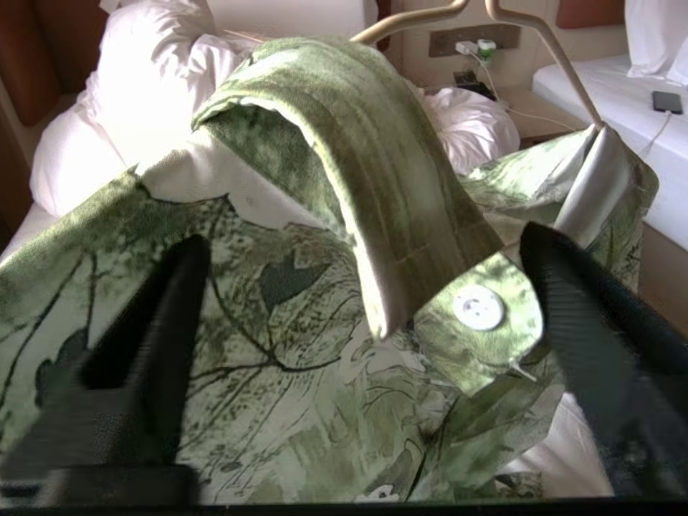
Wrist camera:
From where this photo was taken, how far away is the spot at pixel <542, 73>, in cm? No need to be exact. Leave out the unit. 179
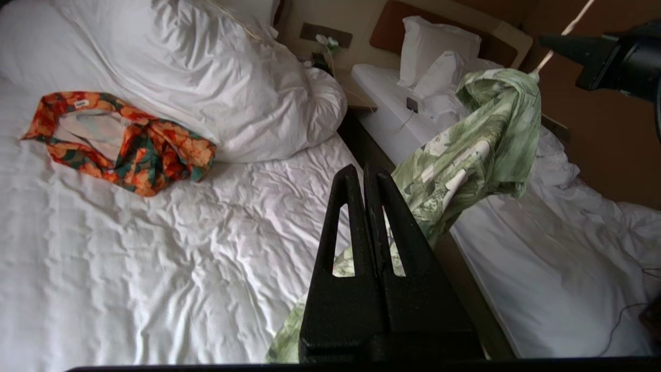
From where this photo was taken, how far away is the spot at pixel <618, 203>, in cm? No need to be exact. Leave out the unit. 164
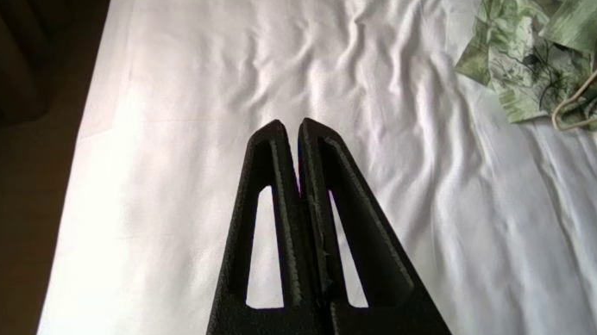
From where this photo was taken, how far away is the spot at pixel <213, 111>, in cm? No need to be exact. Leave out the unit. 69
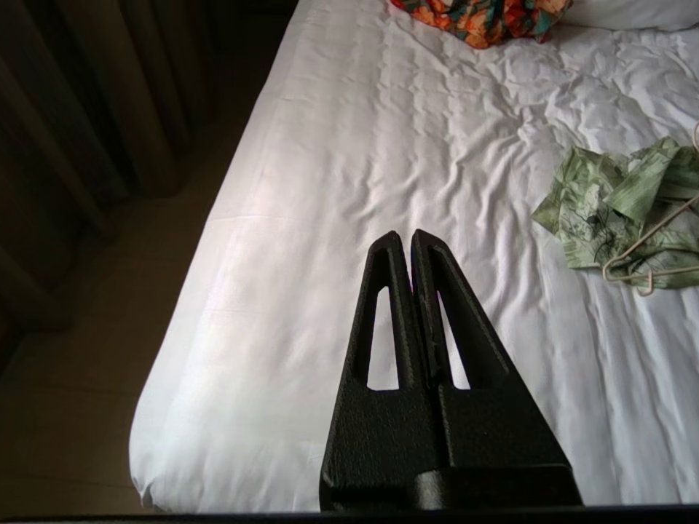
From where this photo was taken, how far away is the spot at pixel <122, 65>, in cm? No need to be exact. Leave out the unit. 115
